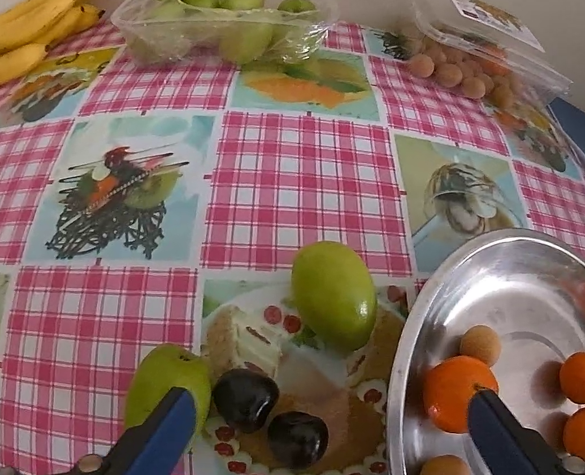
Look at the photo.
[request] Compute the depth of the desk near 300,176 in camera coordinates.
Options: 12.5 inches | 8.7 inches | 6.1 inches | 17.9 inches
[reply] 8.7 inches
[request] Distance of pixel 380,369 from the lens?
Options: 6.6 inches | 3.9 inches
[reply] 6.6 inches
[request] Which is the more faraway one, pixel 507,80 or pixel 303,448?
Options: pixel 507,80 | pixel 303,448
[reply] pixel 507,80
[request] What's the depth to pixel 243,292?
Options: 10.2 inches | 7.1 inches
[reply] 7.1 inches
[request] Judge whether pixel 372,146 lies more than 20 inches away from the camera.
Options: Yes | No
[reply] No
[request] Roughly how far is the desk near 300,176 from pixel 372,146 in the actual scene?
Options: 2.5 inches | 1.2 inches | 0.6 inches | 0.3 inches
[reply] 2.5 inches
